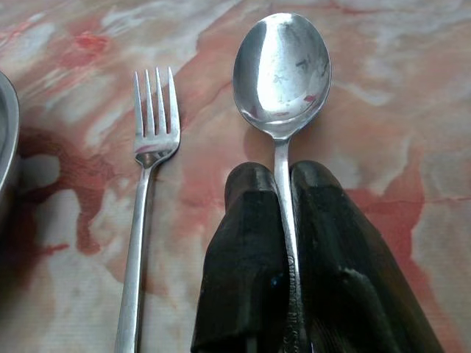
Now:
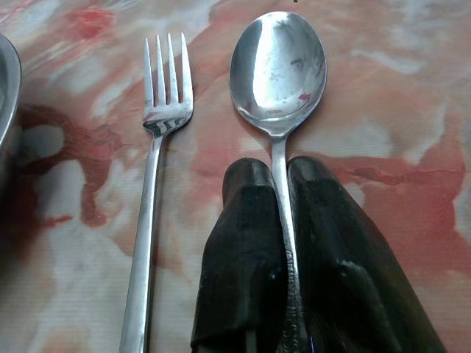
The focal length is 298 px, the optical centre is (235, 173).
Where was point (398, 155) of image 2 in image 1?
[365, 186]
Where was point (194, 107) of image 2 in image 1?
[181, 137]
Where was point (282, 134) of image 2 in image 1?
moved
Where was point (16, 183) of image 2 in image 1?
[16, 212]
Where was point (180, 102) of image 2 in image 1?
[168, 133]
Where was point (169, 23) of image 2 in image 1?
[159, 51]
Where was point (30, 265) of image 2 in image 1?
[30, 291]
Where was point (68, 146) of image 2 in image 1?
[64, 176]
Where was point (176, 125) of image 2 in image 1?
[164, 156]
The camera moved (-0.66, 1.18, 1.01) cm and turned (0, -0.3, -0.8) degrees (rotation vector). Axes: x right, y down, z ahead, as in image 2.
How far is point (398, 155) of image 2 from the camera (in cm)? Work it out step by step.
Match in image 1: (365, 186)
Lens distortion: small
With the camera's turn undone = (365, 186) rotated by (0, 0.3, 0.8) degrees = (367, 188)
Disparity in y = 188 - 155 = 33 px
Pixels from centre = 188 - 173 = 15 px
Depth = (focal length · move down - pixels from centre · move ahead) / disparity = (298 · 1.18 - 15 · 1.01) / 33 = (351.64 - 15.15) / 33 = 336.49 / 33 = 10.2 cm
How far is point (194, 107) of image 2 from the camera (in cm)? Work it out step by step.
Match in image 1: (181, 137)
Lens distortion: small
With the camera's turn undone = (181, 137) rotated by (0, 0.3, 0.8) degrees = (183, 136)
Disparity in y = 136 - 107 = 29 px
Pixels from centre = 136 - 173 = -37 px
Depth = (focal length · move down - pixels from centre · move ahead) / disparity = (298 · 1.18 - (-37) · 1.01) / 29 = (351.64 - (-37.37)) / 29 = 389.01 / 29 = 13.4 cm
